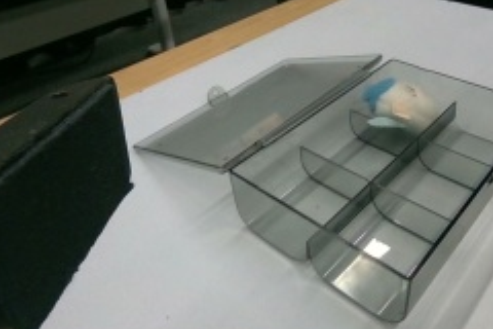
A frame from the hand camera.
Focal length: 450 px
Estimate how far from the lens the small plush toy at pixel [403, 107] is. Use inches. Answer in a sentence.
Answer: In this image, the depth of the small plush toy at pixel [403, 107] is roughly 12.5 inches.
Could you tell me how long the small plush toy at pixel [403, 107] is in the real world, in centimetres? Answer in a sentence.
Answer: At its longest, the small plush toy at pixel [403, 107] measures roughly 5.5 centimetres.
